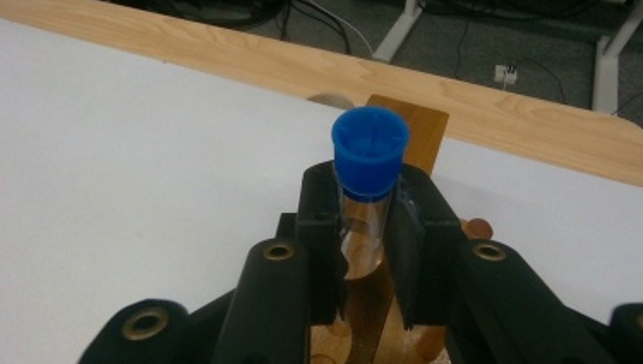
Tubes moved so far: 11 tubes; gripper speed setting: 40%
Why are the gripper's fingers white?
They aren't white; they're black.
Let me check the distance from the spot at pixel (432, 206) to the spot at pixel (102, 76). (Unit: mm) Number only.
336
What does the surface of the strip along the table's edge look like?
It has a light wood-grain look.
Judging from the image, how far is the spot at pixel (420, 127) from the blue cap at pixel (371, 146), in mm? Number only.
80
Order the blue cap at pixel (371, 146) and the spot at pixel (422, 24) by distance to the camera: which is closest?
blue cap at pixel (371, 146)
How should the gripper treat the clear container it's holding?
Hold it gently but firmly and keep it upright, so it doesn't crack or slip.
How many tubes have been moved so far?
So far, 11 tubes have been moved.
